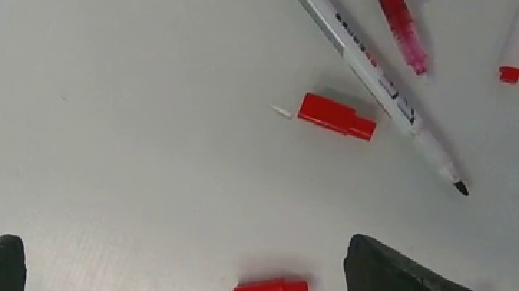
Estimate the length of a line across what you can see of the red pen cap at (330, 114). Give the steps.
Physical span: about 3.3 cm
Opposite edges: (302, 104), (374, 130)
Span in pixels = sqrt((374 - 302)^2 + (130 - 104)^2) = 77 px
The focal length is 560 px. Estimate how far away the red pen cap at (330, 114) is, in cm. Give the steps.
Distance from the camera = focal length * physical span / span in pixels = 560 * 3.3 / 77 = 24.0 cm
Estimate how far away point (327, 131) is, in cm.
25.8
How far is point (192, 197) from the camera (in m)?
0.276
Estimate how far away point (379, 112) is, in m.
0.252
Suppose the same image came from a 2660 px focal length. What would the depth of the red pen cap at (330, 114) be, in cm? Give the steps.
Distance from the camera = focal length * physical span / span in pixels = 2660 * 3.3 / 77 = 114.0 cm
